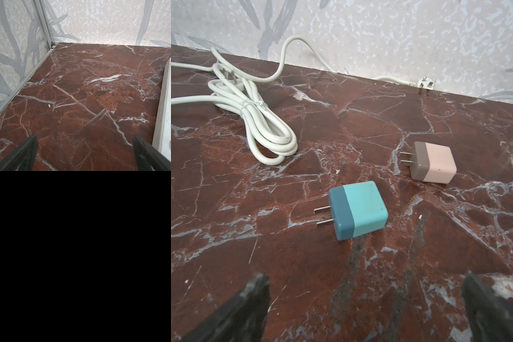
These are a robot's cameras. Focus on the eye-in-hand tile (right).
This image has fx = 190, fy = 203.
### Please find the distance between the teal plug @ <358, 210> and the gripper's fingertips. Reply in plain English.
0.07 m in a straight line.

